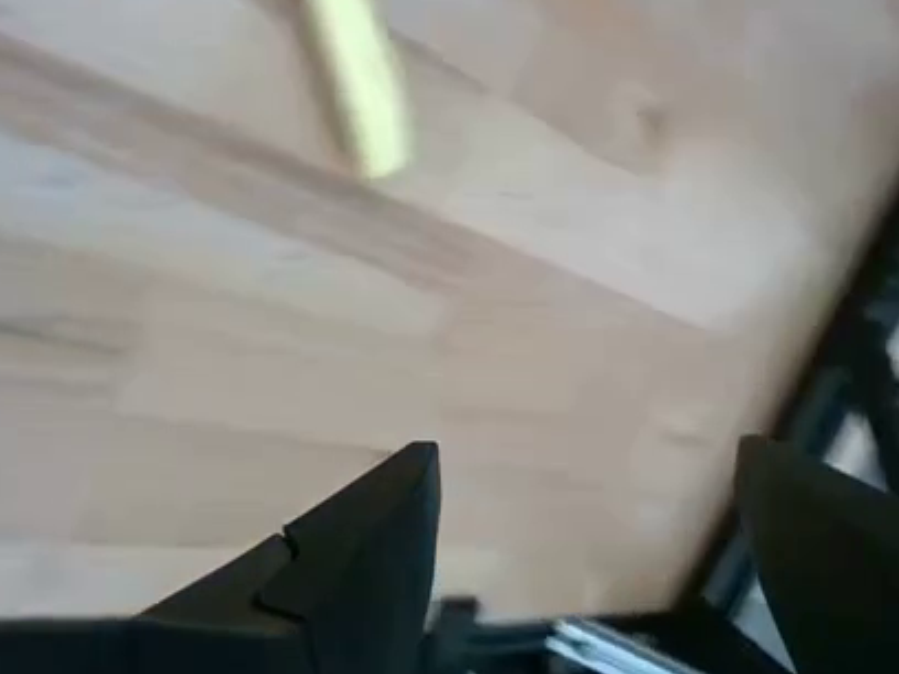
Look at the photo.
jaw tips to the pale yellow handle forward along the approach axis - 4.6 in.
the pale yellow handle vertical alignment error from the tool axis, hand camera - Up 2.7 in.
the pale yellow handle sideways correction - Left 2.3 in.
